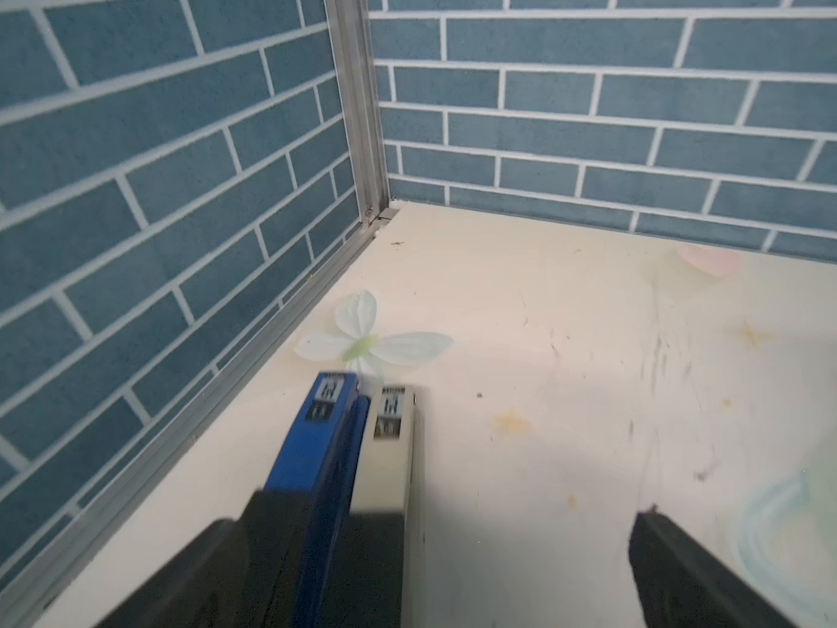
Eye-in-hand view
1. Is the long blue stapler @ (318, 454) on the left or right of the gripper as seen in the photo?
Hmm, left.
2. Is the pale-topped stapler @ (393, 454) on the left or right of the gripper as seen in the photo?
Hmm, left.
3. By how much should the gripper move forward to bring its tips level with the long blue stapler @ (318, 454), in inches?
3.1 inches in the pointing direction.
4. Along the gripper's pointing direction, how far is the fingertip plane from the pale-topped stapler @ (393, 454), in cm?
That'd be 7.7 centimeters.
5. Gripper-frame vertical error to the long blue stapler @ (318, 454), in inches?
Move the gripper 2.7 inches down.
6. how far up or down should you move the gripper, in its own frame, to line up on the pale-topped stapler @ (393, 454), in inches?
Move 2.6 inches down.
